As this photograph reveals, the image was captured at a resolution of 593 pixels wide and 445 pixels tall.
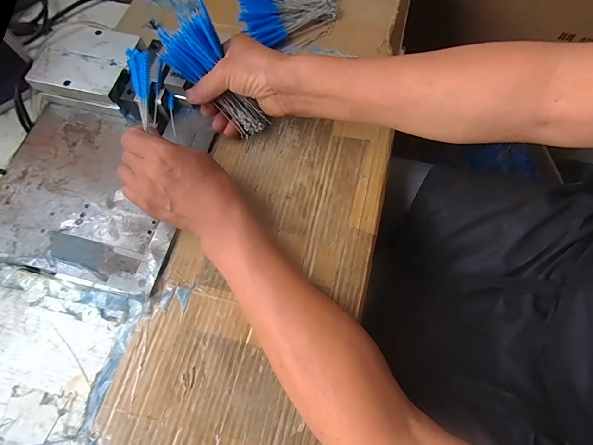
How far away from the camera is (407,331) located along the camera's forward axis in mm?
423

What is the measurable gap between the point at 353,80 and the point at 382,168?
115 millimetres

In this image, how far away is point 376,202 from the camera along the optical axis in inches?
14.85

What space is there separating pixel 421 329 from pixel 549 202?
0.751 feet

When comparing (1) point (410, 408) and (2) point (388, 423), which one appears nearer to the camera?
(2) point (388, 423)

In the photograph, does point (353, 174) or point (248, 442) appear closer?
point (248, 442)

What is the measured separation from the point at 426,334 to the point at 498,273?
120mm

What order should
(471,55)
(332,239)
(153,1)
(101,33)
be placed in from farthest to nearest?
1. (153,1)
2. (101,33)
3. (332,239)
4. (471,55)

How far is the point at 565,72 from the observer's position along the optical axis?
256mm

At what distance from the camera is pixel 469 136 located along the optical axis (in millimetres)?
320

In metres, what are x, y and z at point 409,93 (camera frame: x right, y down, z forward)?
(0.105, -0.120, 0.304)

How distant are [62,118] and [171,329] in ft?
1.017

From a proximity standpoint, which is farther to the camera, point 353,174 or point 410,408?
point 353,174

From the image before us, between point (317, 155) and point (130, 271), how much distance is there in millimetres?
247

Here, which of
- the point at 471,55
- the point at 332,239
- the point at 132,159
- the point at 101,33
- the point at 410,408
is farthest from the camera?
the point at 101,33

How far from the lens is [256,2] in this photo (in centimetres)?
45.3

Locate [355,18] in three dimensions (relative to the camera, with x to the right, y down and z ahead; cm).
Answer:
(8.7, -29.9, 48.0)

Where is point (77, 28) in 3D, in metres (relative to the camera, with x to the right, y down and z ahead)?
(-0.279, -0.247, 0.417)

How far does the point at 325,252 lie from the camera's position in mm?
356

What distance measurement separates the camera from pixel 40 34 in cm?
47.9

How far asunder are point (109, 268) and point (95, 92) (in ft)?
0.678

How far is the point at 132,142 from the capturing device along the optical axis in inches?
12.50

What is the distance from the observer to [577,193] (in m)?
0.422
